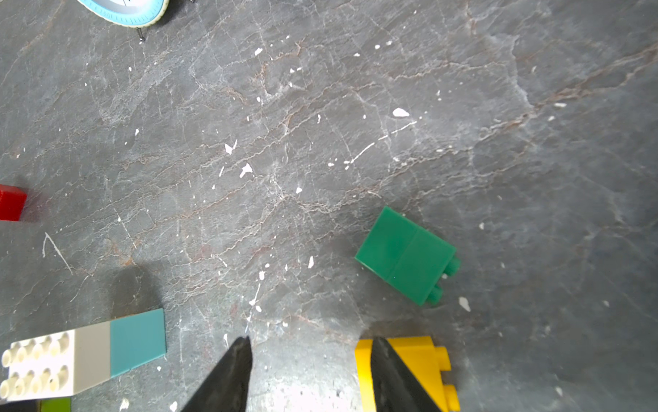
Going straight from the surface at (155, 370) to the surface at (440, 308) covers 8.1 inches.
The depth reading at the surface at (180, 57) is 8.4 inches.
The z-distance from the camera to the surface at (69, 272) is 8.7 inches.
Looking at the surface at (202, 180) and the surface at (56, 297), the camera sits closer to the surface at (202, 180).
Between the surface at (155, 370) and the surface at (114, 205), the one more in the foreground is the surface at (155, 370).
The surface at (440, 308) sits 5.2 inches from the camera.
